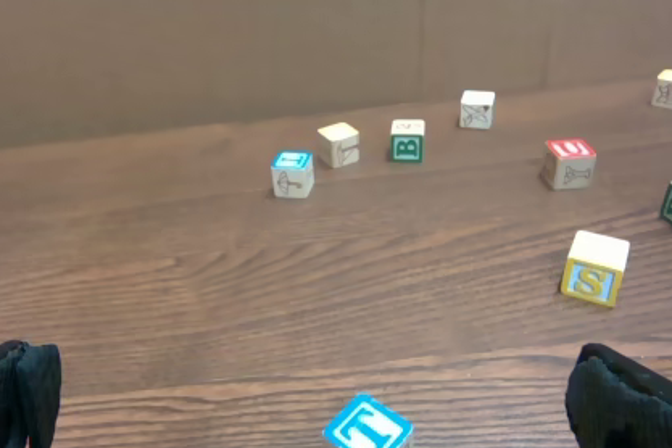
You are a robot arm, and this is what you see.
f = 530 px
Relative to the pale cube at (568,170), the blue-faced cube at (366,435) is on the left in the image.
Moving the green-marked cube at (406,128) over to the pale cube at (568,170) requires a horizontal shift in the frame to the right.
In image terms, the vertical direction the pale cube at (568,170) must move to reach the blue-faced cube at (366,435) is down.
depth from camera, the pale cube at (568,170) vs the blue-faced cube at (366,435): farther
toward the green-marked cube at (406,128), the camera-relative depth direction for the blue-faced cube at (366,435): farther
In image terms, the vertical direction the green-marked cube at (406,128) must move to reach the blue-faced cube at (366,435) is down.
